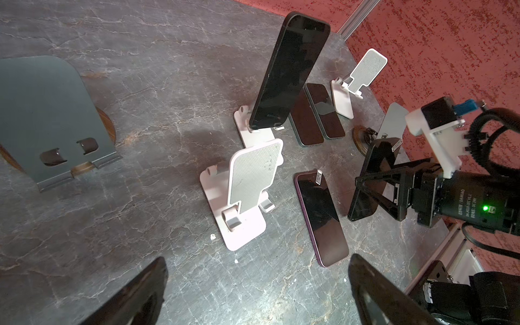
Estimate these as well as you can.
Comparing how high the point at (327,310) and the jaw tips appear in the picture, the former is lower.
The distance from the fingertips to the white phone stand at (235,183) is 10 centimeters.
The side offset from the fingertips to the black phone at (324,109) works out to 17 centimeters right.
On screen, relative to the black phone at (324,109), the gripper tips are lower.
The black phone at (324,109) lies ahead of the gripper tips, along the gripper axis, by 39 centimeters.
